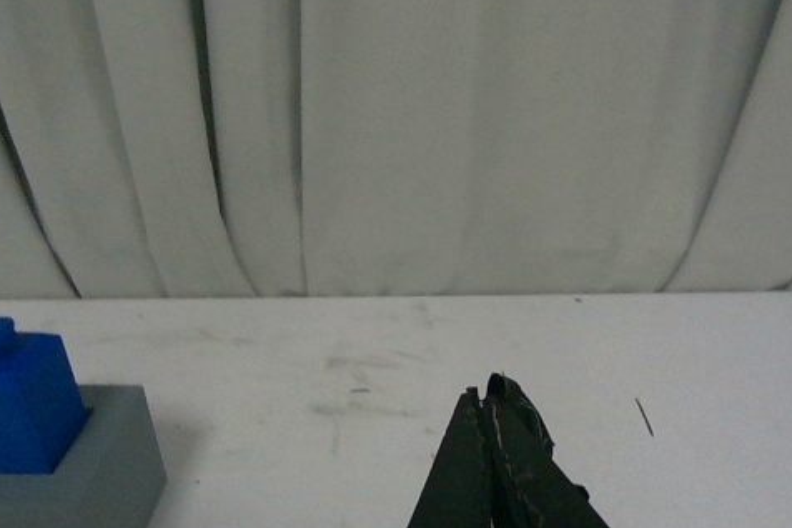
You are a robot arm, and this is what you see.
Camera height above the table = 33.6 cm
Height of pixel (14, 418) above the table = 11.7 cm
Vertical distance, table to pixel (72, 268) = 3.9 cm
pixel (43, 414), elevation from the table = 11.0 cm
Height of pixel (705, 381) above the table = 0.0 cm
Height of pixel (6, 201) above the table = 11.0 cm
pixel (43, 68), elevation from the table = 22.6 cm
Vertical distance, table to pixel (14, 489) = 8.0 cm
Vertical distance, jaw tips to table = 26.8 cm
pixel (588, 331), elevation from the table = 0.0 cm
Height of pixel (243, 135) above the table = 17.1 cm
